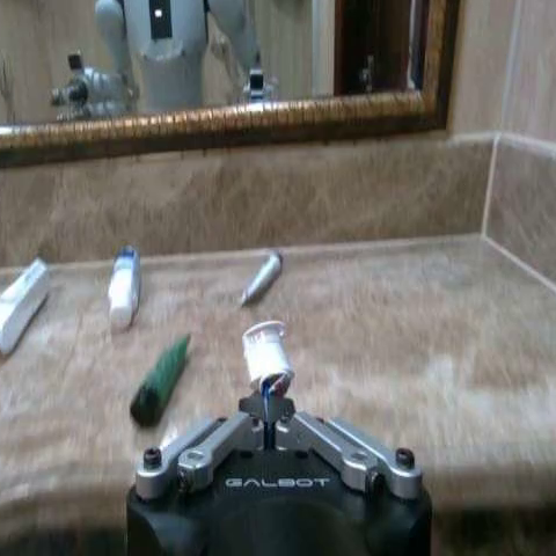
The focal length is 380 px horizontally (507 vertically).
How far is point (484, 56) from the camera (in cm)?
56.2
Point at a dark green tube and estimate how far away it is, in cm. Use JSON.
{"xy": [151, 400], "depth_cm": 33.7}
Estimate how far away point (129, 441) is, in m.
0.328
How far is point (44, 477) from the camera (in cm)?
30.7
